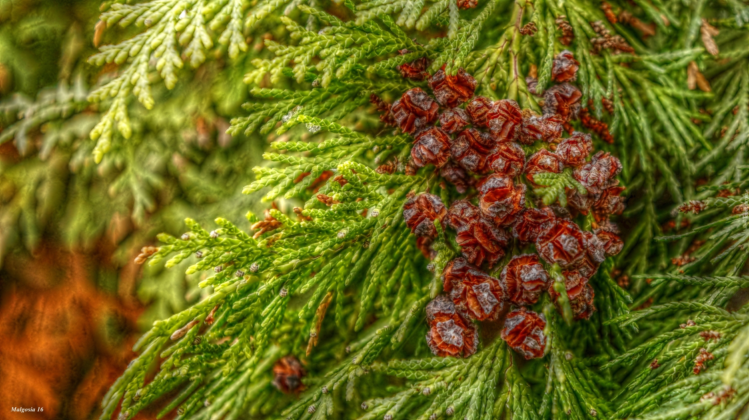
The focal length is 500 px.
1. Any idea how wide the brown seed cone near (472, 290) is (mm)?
8 mm.
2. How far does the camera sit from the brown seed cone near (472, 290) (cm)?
9.1 cm.
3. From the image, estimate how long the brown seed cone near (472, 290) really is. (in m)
0.013 m.
